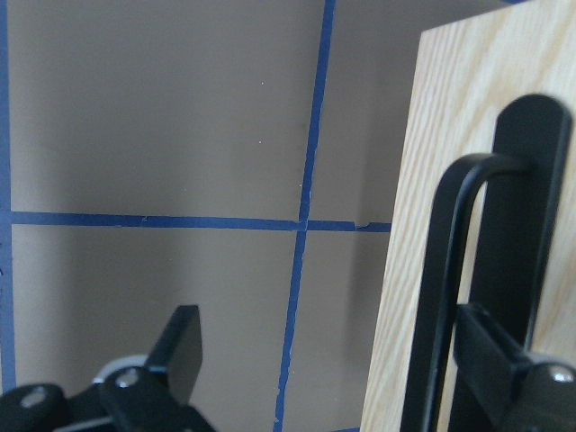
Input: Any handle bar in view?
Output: Yes
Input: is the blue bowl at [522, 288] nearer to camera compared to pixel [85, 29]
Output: I don't see a blue bowl.
